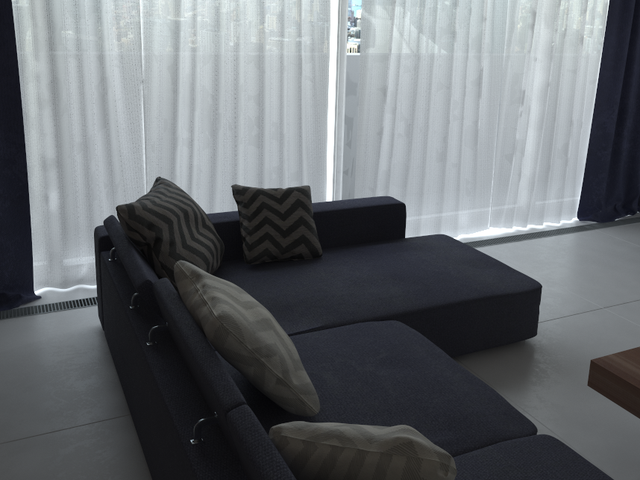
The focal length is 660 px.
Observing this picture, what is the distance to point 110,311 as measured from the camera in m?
2.79

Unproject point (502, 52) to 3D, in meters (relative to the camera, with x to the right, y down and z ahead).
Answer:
(1.23, -1.26, 4.34)

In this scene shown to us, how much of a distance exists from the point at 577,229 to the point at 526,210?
43cm

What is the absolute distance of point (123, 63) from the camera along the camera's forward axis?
3384mm

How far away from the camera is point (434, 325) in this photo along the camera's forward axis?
2.86 metres

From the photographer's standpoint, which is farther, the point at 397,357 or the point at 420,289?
the point at 420,289

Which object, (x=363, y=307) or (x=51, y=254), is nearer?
(x=363, y=307)

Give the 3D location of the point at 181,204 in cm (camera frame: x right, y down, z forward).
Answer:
(-60, -16, 285)

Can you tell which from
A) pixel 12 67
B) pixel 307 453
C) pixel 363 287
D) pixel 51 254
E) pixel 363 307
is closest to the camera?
pixel 307 453

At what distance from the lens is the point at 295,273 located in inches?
120

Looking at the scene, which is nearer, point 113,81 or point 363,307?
point 363,307

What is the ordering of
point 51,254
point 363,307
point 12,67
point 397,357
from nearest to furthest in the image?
point 397,357, point 363,307, point 12,67, point 51,254

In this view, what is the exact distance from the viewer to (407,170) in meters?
4.27

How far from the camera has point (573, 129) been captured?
16.0ft

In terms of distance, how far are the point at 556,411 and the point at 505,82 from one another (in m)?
2.51

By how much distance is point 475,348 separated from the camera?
9.87 feet

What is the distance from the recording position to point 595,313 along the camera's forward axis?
3.53 m

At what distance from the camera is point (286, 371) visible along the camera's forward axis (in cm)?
193

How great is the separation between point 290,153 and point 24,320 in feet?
5.60

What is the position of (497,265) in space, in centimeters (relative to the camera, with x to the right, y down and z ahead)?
(89, 13, 333)

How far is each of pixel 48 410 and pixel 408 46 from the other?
285cm

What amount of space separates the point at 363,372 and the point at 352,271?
876 mm

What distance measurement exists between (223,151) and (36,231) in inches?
42.8
